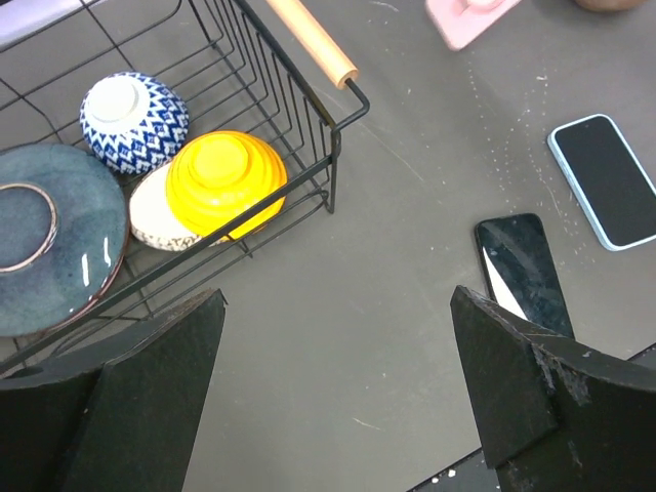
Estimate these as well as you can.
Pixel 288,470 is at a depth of 383 millimeters.
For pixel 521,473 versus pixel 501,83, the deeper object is pixel 501,83.
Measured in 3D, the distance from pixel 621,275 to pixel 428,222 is 208 millimeters.
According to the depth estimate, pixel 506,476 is 101 millimeters from the camera.
